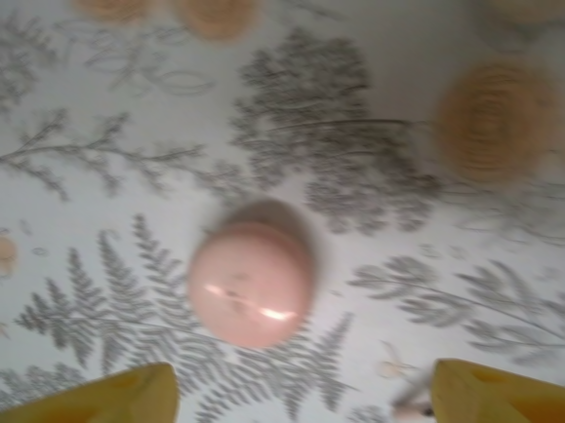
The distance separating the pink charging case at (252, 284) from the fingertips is 52 mm.
